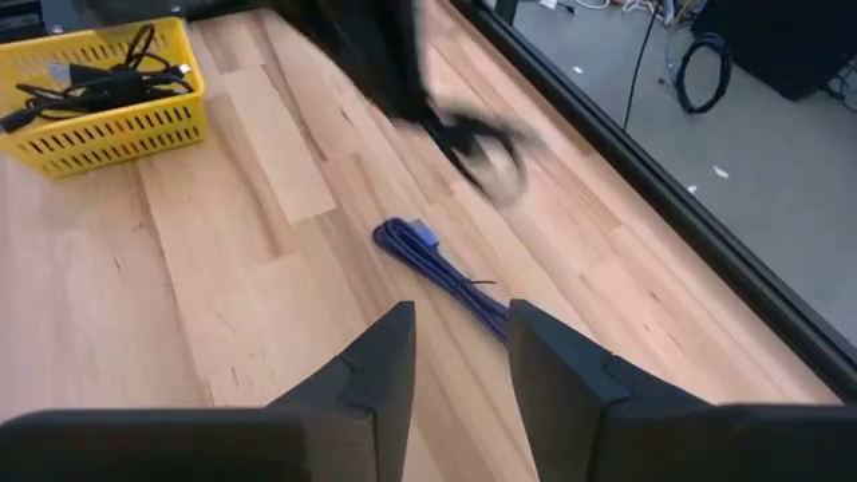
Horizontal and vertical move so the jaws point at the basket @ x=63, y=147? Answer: Getting the TCP in line with the basket @ x=63, y=147 takes 28.6 cm to the left and 0.8 cm up.
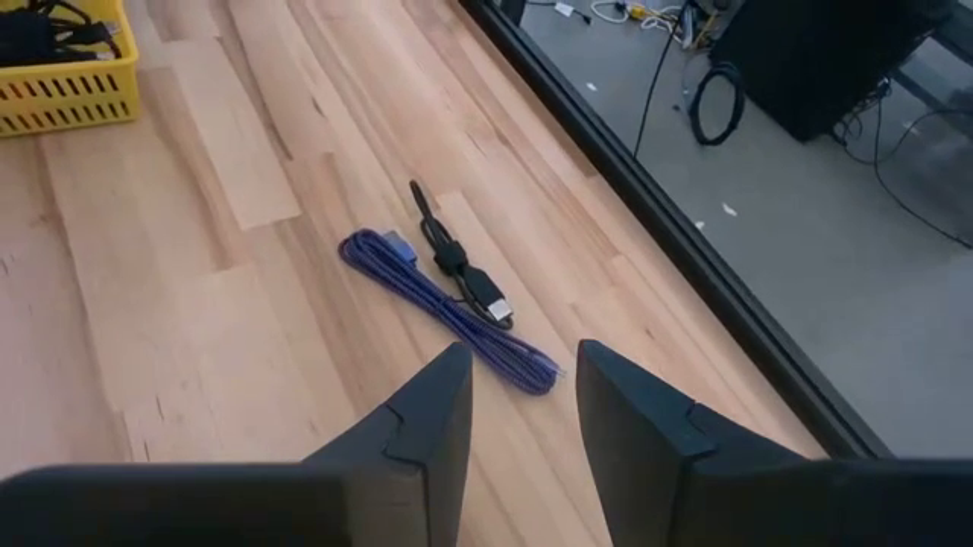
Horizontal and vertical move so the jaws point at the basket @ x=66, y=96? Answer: Getting the TCP in line with the basket @ x=66, y=96 takes 27.8 cm to the left and 5.3 cm up.
